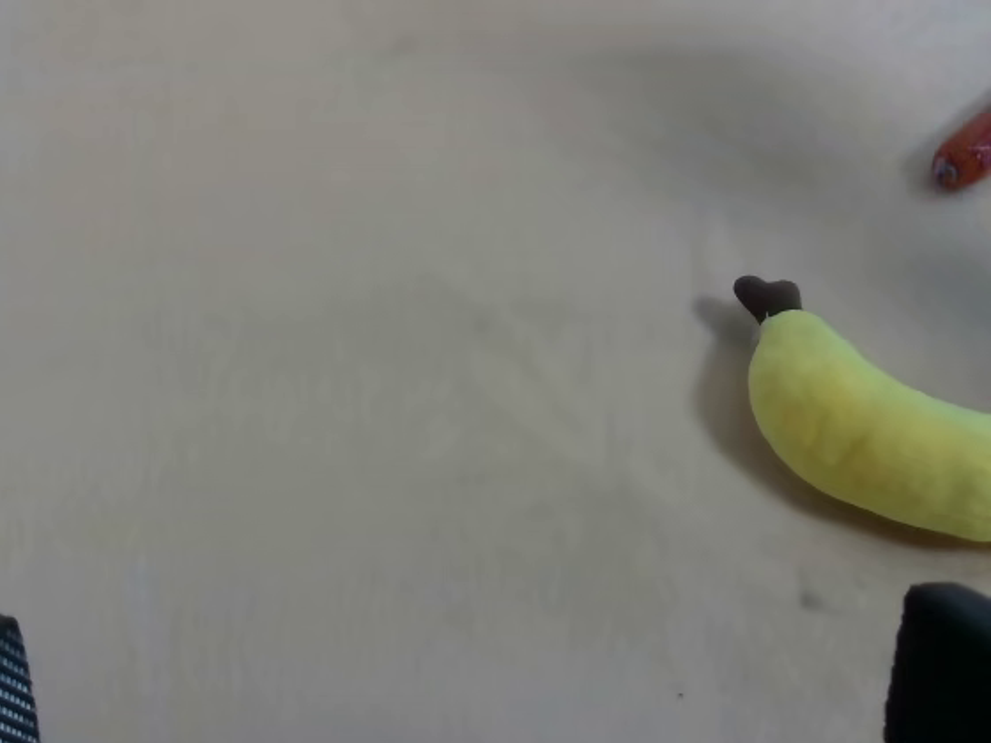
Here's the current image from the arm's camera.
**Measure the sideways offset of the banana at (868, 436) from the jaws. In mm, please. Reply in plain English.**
Probably 157 mm right.

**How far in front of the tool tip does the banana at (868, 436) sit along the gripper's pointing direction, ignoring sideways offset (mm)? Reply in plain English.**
It's 257 mm.

